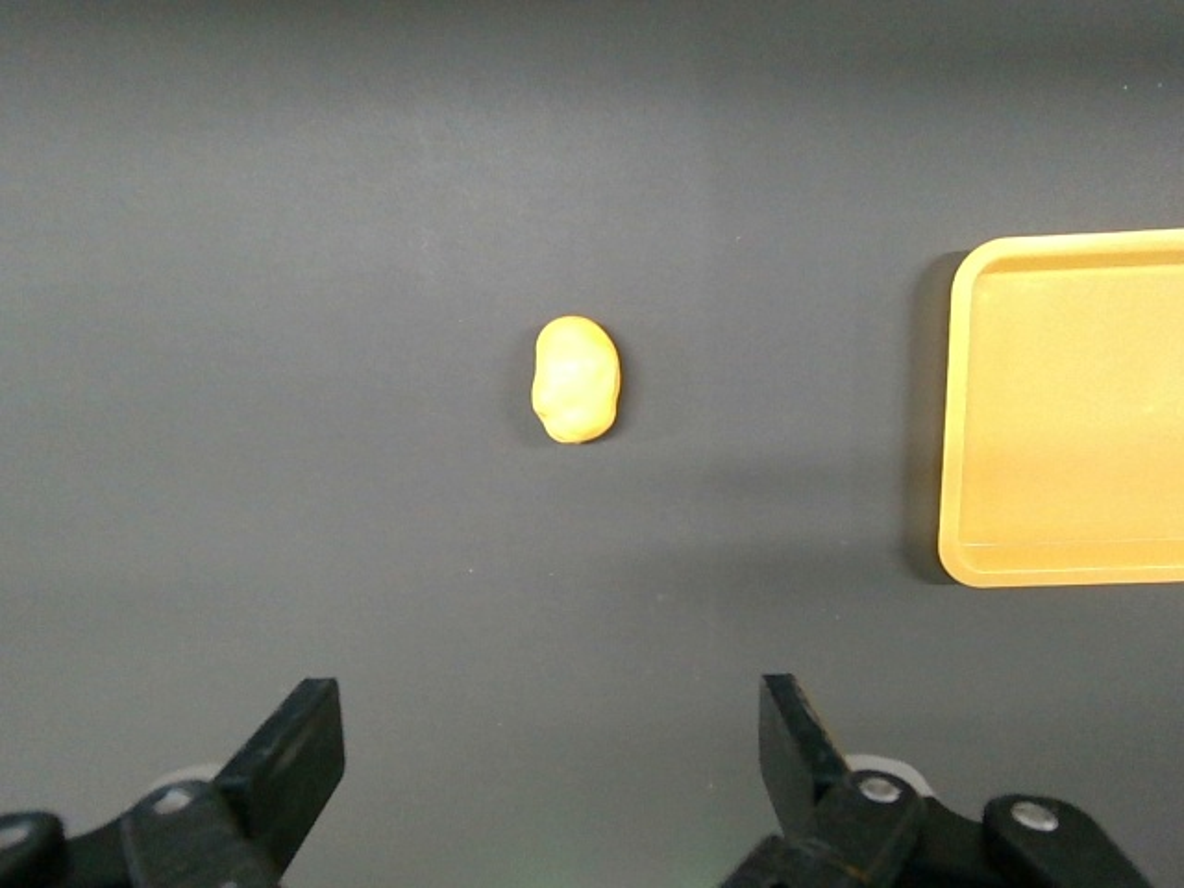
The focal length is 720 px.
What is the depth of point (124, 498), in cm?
60.4
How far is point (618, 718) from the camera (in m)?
0.627
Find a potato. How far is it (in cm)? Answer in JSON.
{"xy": [574, 378], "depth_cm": 51.9}
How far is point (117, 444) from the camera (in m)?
0.595
